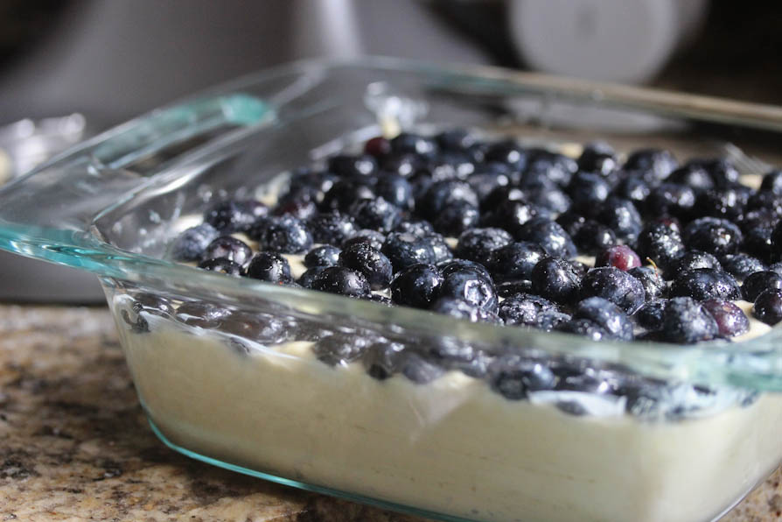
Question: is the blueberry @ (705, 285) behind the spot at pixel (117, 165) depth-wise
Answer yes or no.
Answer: No.

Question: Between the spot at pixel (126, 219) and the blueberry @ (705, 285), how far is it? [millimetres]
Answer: Roughly 143 mm.

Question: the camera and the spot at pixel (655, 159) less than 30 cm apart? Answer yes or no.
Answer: No.

